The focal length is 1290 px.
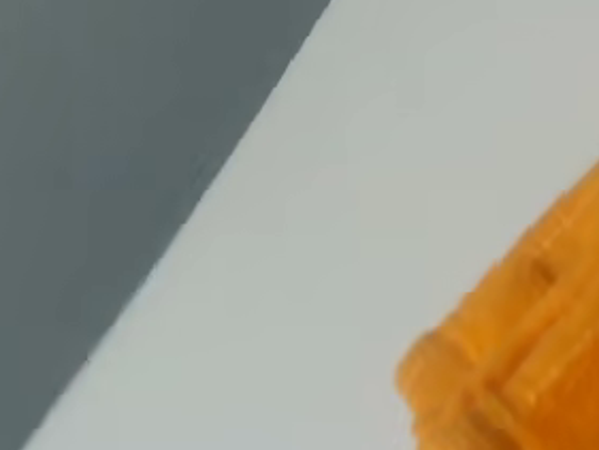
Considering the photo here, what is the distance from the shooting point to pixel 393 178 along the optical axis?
29.5 cm

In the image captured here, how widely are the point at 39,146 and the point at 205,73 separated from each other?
72 millimetres

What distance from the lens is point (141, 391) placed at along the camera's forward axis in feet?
1.12

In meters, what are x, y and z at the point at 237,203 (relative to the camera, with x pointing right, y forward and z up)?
(-0.016, 0.334, 0.005)

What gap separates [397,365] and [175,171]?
0.981 ft

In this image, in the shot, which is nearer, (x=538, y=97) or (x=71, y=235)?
(x=538, y=97)

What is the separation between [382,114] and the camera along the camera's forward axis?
0.30m

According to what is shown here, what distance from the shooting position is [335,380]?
0.29 metres

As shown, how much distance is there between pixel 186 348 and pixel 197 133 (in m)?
0.23

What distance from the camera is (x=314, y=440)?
0.950 feet

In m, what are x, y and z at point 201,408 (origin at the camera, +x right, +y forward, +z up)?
(-0.024, 0.321, -0.046)

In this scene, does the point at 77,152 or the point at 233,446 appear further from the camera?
the point at 77,152

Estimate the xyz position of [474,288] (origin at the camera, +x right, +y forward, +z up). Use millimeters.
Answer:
(36, 265, -13)

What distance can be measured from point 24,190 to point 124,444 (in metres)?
0.21

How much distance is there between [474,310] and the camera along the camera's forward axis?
26.2 centimetres

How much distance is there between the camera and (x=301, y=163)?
1.050 feet

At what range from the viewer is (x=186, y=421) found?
1.062 ft

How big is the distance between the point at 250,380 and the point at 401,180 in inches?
2.43

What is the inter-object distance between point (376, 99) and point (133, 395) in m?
0.10

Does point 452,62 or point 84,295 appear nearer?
point 452,62

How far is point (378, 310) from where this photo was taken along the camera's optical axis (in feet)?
0.94
